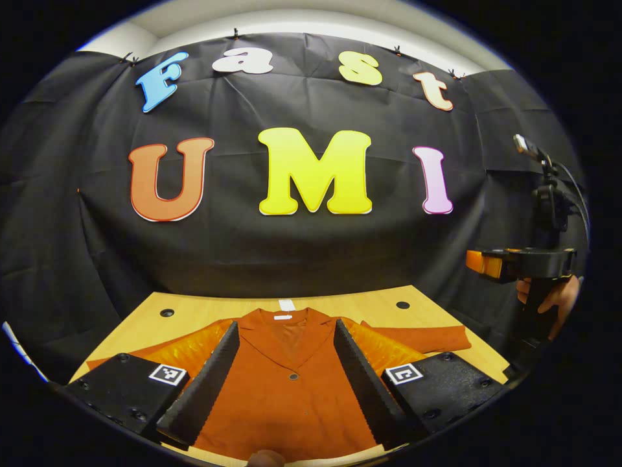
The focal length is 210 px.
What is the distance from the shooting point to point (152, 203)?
52.4cm

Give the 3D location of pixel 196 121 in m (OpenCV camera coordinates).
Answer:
(-0.370, -0.434, 0.522)

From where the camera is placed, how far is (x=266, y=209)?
1.935 ft

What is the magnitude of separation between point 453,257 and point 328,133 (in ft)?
2.428

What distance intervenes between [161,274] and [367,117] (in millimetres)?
985

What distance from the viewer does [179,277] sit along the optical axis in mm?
611

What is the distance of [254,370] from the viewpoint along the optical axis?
1.157 feet

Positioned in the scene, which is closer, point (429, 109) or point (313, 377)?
point (313, 377)

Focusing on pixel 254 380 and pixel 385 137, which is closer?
pixel 254 380

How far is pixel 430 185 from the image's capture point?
2.108 ft

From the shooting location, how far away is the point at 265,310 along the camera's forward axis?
61.1 centimetres

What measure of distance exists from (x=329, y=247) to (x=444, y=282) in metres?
0.568

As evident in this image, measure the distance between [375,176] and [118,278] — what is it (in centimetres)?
107.8

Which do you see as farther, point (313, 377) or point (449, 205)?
point (449, 205)

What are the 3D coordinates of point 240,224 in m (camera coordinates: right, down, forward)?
(-0.211, -0.030, 0.591)

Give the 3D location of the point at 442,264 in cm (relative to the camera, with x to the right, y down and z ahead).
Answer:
(56.3, 14.2, 74.3)

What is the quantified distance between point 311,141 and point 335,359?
687 millimetres

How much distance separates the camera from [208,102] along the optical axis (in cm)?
51.7

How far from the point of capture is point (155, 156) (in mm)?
503

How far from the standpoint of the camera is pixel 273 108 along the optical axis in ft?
1.811

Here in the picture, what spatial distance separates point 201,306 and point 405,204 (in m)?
0.792
